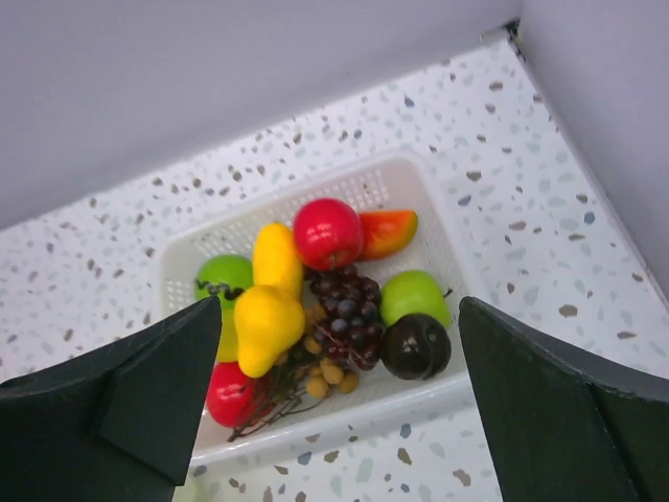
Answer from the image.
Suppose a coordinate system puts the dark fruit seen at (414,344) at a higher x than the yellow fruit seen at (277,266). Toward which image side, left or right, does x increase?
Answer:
Right
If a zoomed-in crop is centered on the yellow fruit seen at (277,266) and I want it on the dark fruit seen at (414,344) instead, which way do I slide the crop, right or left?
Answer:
Right
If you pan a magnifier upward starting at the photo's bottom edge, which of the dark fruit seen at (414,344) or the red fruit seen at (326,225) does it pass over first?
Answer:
The dark fruit
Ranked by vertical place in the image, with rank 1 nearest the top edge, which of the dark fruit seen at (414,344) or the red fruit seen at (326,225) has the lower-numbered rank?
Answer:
The red fruit
